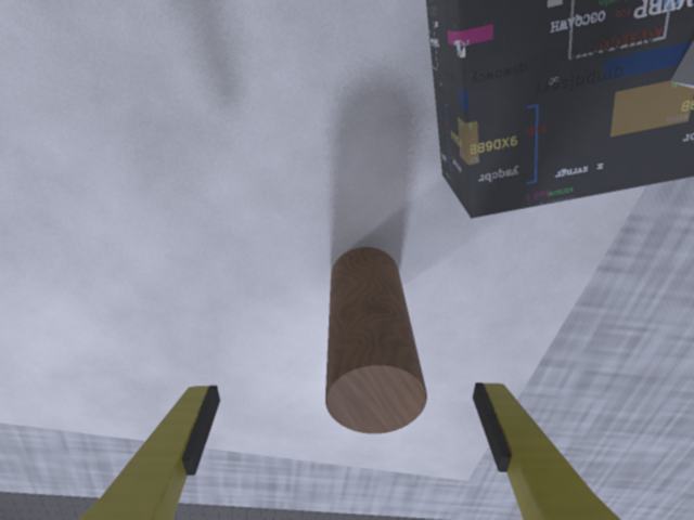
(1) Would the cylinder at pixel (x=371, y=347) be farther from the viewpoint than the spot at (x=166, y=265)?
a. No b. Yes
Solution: a
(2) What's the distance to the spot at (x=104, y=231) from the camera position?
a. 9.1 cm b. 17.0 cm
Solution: b
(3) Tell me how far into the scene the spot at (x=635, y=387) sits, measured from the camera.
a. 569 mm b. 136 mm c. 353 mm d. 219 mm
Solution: d
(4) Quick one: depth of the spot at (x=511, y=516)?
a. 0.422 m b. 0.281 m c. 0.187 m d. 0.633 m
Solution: b
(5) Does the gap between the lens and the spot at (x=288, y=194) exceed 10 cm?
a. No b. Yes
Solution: b
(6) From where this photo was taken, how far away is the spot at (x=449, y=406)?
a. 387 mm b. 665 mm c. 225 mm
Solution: c
